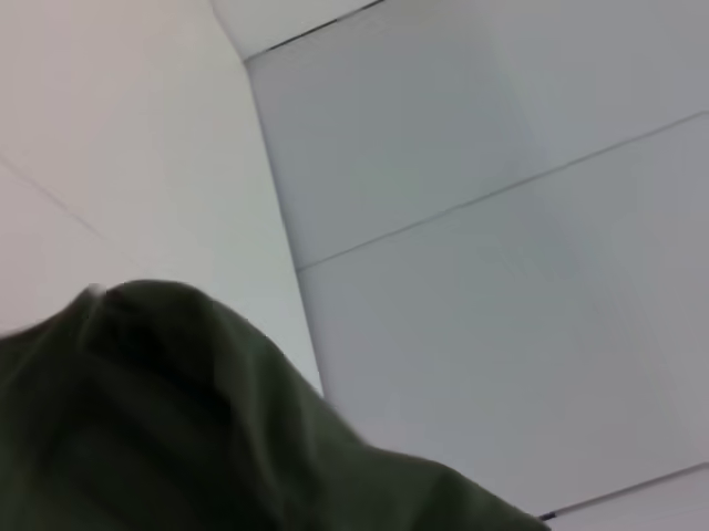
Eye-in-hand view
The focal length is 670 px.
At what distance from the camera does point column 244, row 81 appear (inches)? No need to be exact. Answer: 40in
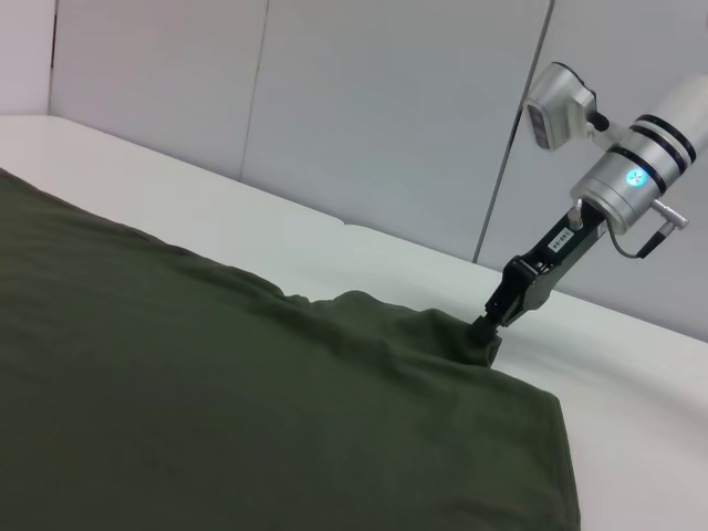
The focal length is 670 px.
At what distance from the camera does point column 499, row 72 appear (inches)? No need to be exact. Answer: 33in
